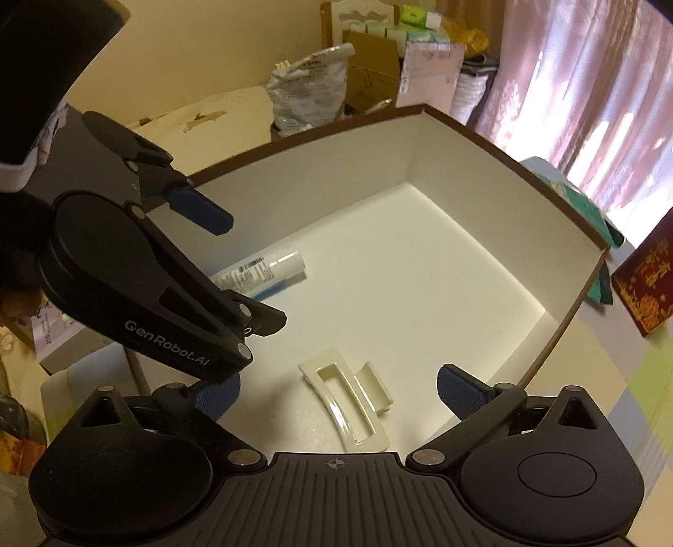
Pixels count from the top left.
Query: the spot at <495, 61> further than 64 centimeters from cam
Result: Yes.
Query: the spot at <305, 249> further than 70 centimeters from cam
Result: No.
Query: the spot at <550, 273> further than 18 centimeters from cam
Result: Yes.
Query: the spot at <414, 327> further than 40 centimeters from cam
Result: No.
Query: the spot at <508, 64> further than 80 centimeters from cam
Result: Yes.
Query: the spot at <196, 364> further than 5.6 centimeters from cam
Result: Yes.
